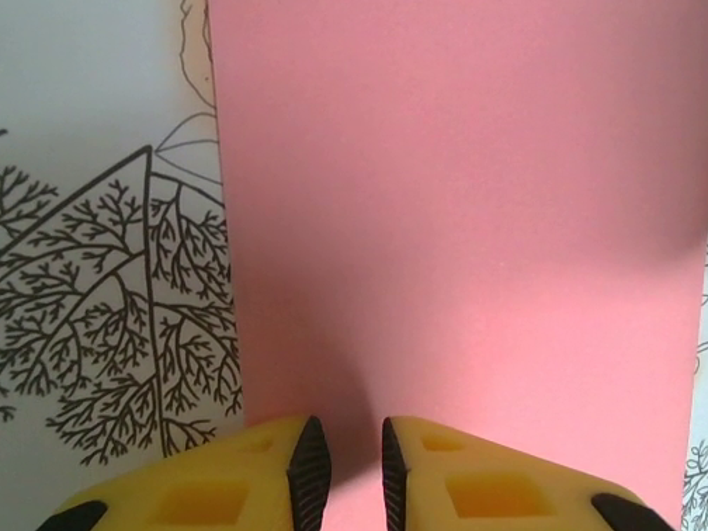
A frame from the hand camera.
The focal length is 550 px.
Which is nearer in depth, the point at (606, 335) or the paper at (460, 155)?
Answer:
paper at (460, 155)
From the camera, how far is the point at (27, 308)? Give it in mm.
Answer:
73
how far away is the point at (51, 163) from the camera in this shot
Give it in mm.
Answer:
70
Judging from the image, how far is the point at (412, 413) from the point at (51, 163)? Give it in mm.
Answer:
71
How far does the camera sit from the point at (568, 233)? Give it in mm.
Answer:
104
